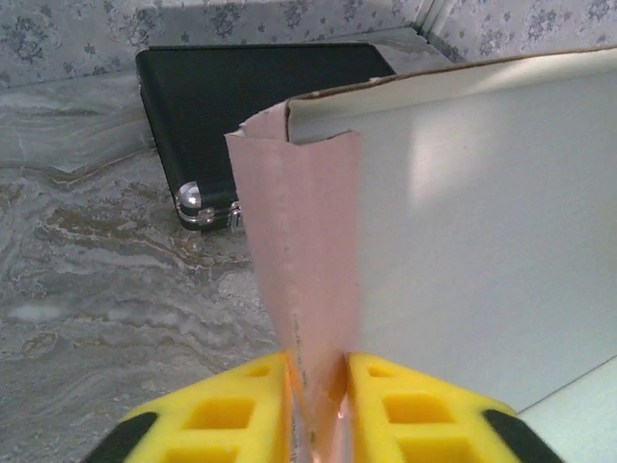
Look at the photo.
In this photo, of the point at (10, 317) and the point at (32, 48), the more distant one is the point at (32, 48).
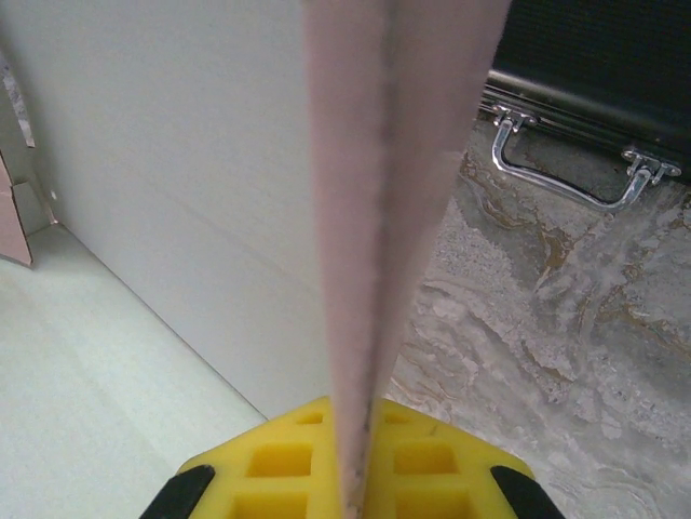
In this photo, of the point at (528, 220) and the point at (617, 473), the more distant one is the point at (528, 220).
